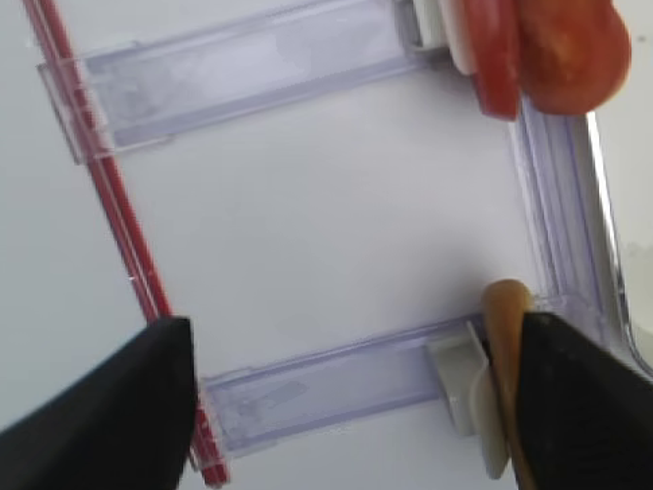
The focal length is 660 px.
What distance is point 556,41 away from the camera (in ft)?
0.654

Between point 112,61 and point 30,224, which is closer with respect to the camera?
point 112,61

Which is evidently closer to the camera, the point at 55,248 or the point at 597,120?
the point at 597,120

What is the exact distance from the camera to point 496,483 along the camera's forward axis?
308mm

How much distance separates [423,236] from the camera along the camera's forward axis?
270 mm

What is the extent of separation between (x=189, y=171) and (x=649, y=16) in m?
0.184

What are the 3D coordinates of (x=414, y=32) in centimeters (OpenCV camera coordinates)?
(3.0, -7.4, 22.6)

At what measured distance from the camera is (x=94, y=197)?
26.6cm

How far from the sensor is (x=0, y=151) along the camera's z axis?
0.853ft

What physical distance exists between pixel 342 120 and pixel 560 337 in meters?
0.165

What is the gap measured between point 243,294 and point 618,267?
150 millimetres

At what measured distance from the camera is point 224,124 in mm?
255

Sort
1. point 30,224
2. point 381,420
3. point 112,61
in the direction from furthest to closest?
point 381,420
point 30,224
point 112,61

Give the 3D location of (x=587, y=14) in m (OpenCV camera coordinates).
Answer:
(0.077, -0.068, 0.189)

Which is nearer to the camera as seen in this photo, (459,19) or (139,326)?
(459,19)

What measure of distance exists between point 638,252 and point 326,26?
0.513 ft

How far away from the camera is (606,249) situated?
255 millimetres

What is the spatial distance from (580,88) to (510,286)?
0.232ft

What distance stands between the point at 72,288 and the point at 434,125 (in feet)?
0.532

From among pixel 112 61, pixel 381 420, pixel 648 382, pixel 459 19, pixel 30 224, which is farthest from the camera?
pixel 381 420

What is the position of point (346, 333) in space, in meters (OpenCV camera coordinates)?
(0.009, 0.038, 0.284)

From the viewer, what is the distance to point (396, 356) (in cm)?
28.7

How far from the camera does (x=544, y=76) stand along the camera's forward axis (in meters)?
0.209
